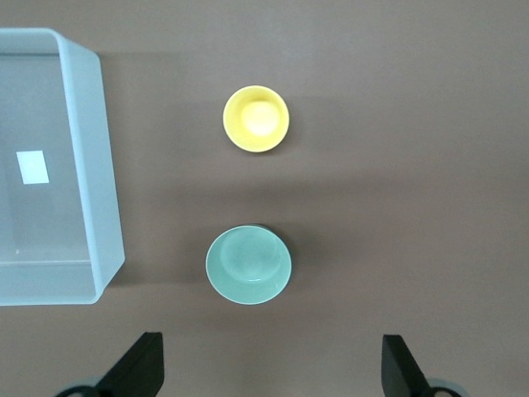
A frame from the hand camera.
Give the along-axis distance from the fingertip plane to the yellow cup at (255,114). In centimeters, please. 36.4
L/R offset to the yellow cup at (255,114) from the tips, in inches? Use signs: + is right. -1.9
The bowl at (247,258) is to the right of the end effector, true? No
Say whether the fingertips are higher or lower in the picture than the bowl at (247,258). Lower
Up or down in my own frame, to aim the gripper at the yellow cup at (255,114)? up
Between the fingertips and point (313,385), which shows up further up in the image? The fingertips
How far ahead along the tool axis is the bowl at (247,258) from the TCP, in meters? 0.401
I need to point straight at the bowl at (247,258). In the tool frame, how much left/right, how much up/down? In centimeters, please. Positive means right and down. [-6.8, 6.3]
